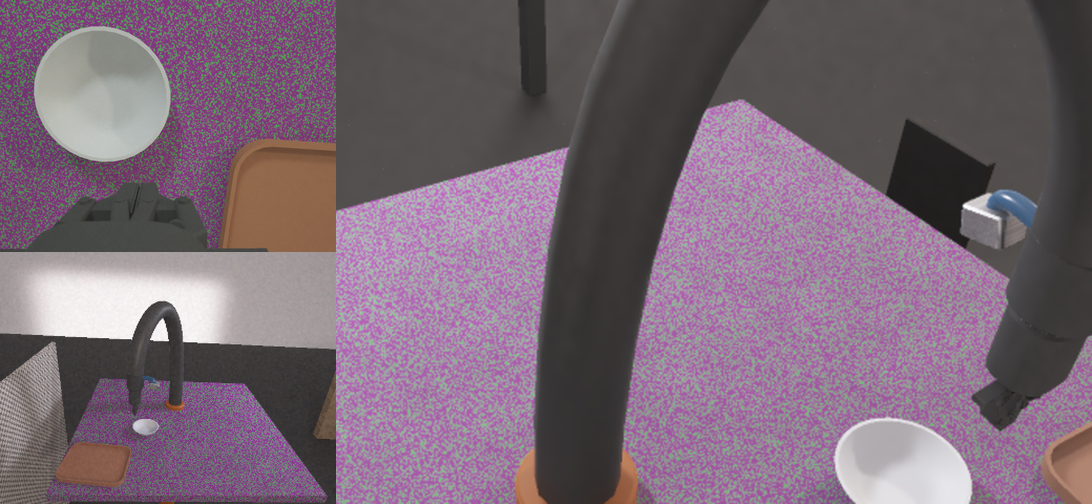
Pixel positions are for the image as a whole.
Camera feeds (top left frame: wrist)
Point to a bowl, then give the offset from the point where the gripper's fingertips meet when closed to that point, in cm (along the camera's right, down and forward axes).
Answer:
(102, 94), offset (-4.3, -6.2, 8.4)

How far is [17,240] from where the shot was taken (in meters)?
0.246

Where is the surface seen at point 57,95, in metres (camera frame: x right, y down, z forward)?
(-0.092, -0.025, 0.202)

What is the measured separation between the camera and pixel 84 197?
0.344ft

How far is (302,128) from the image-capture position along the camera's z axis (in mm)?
228

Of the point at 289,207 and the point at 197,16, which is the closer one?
the point at 197,16

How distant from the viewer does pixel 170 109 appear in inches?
8.66

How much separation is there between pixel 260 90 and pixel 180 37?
0.282ft

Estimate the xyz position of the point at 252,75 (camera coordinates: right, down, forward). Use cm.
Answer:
(7.5, -4.5, 21.5)

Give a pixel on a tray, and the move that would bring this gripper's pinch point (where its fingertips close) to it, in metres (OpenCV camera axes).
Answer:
(281, 197), offset (0.127, 0.037, 0.113)

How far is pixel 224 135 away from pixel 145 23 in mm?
121

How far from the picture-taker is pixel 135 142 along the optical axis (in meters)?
0.207

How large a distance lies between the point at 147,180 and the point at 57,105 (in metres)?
0.106

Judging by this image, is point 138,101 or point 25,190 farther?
point 25,190

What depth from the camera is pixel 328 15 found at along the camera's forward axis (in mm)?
206

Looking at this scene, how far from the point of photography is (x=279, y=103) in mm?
222

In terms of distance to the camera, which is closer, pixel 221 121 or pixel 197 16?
pixel 197 16

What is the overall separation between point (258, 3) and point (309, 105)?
10.2 cm

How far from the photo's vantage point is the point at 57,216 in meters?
0.241
